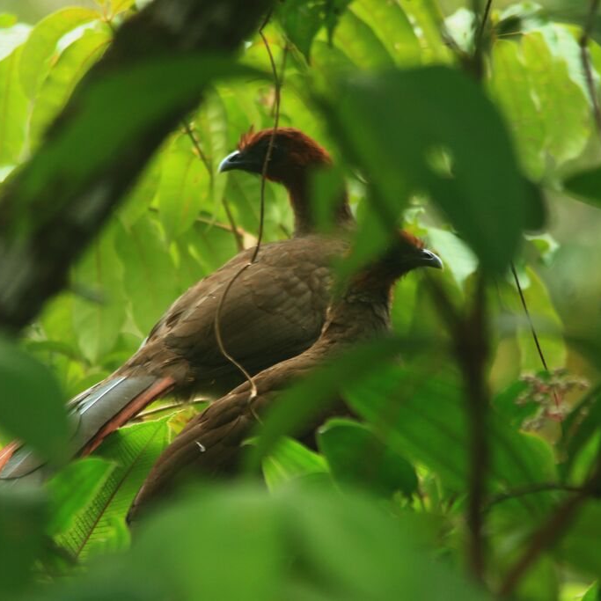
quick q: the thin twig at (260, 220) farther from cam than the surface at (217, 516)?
yes
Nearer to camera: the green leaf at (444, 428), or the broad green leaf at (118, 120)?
the broad green leaf
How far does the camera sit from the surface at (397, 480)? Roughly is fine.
35 inches
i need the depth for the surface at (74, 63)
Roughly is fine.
58 inches
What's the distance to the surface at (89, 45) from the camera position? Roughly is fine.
58 inches
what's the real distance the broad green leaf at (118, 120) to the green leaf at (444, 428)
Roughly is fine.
11 inches
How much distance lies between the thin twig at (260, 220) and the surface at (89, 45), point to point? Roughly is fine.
20 inches
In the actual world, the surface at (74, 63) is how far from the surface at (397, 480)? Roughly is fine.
28 inches
